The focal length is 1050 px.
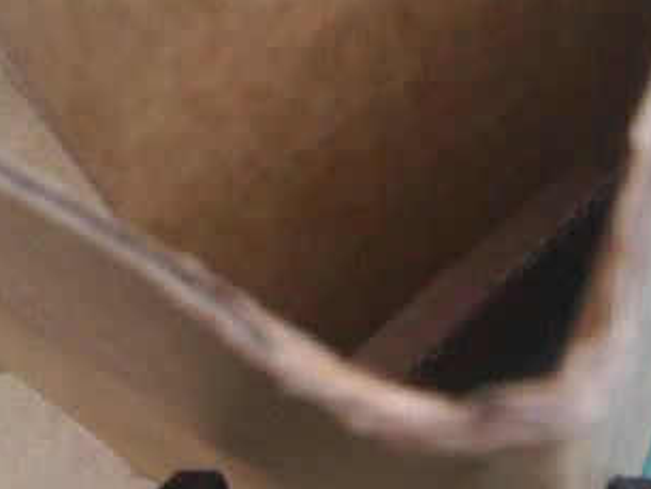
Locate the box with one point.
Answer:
(359, 84)

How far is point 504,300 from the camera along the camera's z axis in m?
0.244

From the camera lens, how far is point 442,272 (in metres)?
0.247

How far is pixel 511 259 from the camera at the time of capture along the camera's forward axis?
0.244 metres

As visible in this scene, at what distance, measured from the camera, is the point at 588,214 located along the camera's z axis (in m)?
0.243

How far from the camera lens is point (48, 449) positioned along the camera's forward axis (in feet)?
0.879
